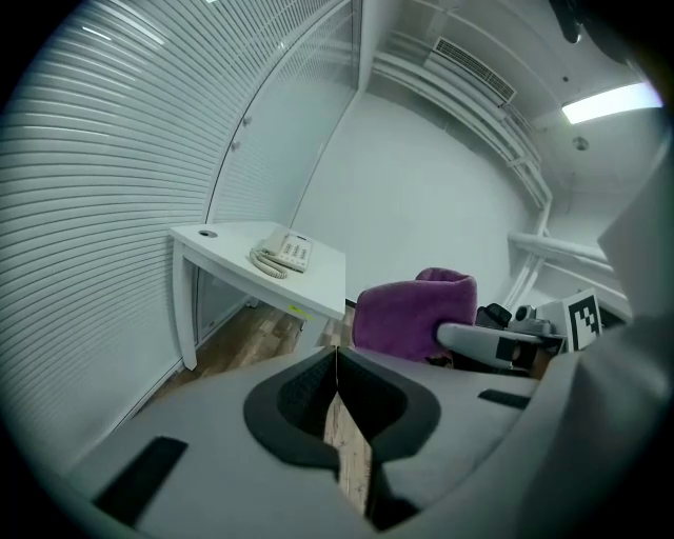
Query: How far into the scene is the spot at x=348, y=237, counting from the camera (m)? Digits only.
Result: 1.642
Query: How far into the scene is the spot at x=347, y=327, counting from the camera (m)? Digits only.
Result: 1.776
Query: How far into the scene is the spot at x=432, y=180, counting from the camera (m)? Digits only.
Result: 1.473
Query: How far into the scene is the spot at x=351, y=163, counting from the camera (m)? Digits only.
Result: 1.435
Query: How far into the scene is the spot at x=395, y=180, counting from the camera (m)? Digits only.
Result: 1.479
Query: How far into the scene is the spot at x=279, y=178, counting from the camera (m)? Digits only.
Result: 0.966
